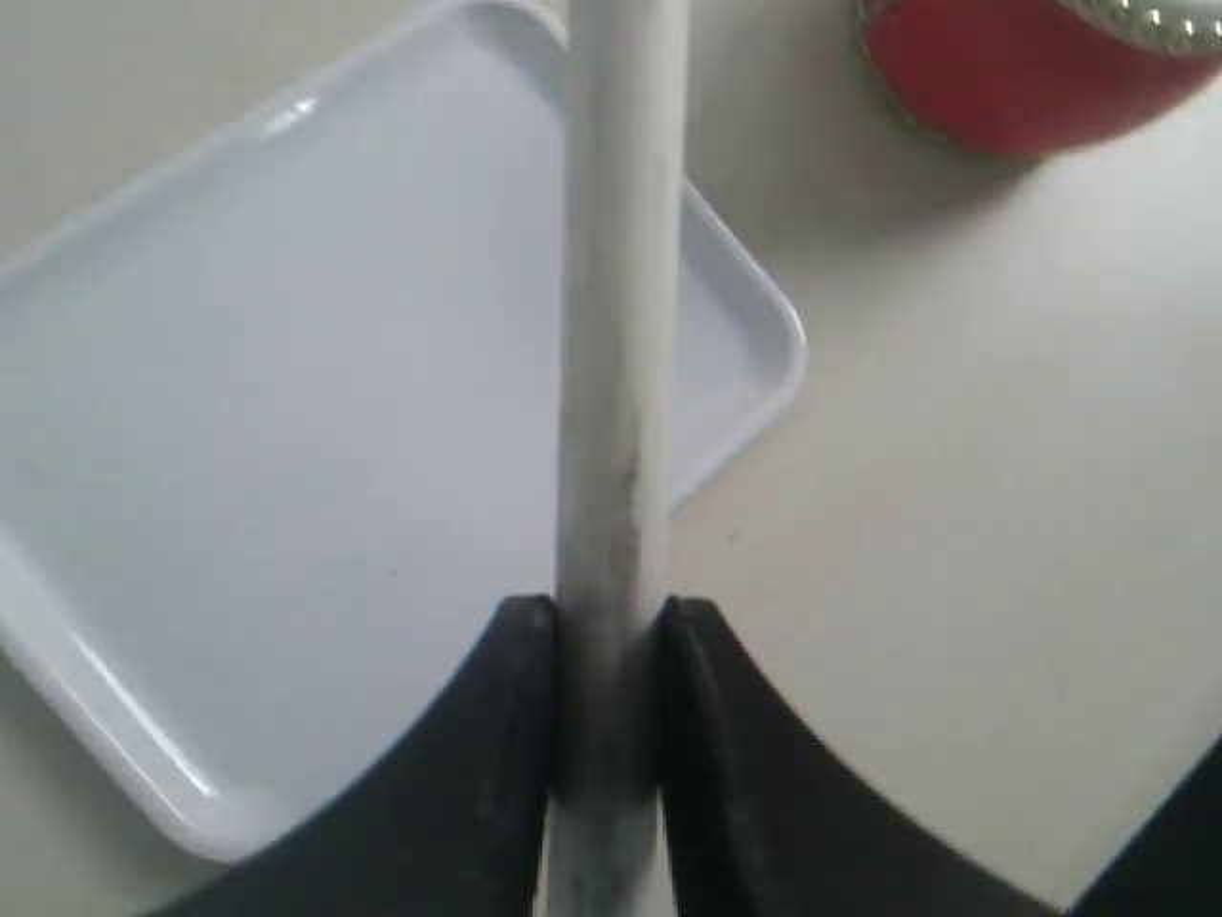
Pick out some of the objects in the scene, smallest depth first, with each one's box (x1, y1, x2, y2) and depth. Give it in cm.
1. white plastic tray: [0, 2, 806, 860]; 30.4 cm
2. red cup: [859, 0, 1222, 159]; 31.4 cm

